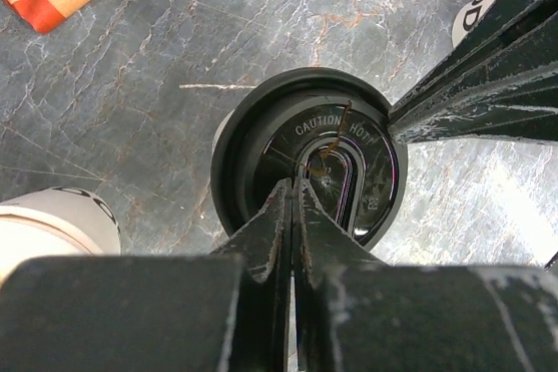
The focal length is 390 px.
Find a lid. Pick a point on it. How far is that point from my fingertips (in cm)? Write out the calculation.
Where the fingertips would meet: pixel (292, 188), depth ~ 14.9 cm
Lid: pixel (261, 131), depth ~ 15.0 cm
Ahead = object depth - fingertip depth = 15.0 - 14.9 = 0.1 cm
Right of the fingertips ~ -1.2 cm
Down from the fingertips ~ -2.1 cm
Total distance = sqrt(ahead**2 + right**2 + down**2) = sqrt(0.1**2 + (-1.2)**2 + (-2.1)**2) = 2.4 cm
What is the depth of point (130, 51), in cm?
24.3
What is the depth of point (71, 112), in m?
0.234
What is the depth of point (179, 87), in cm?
25.4
